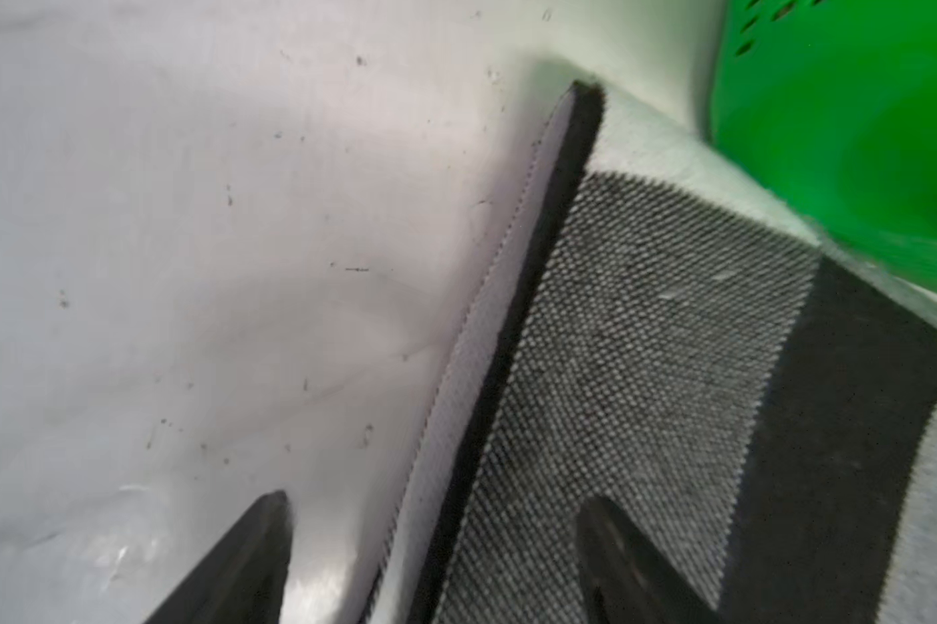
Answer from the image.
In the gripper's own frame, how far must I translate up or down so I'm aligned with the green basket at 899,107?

The TCP, moving up or down in the tool frame to center on the green basket at 899,107, needs to go 7.3cm up.

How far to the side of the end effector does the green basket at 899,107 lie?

Compared with the fingertips, the green basket at 899,107 sits off to the side by 10.0cm right.

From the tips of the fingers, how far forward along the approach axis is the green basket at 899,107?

To be level with the green basket at 899,107, the gripper must still advance 4.1cm.

